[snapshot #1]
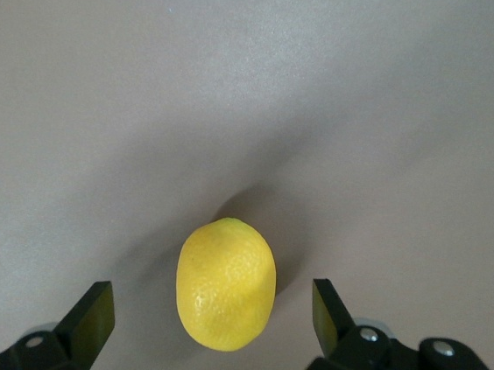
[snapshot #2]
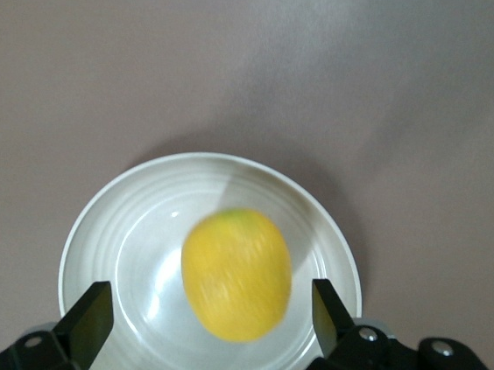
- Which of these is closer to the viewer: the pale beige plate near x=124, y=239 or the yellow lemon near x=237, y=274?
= yellow lemon
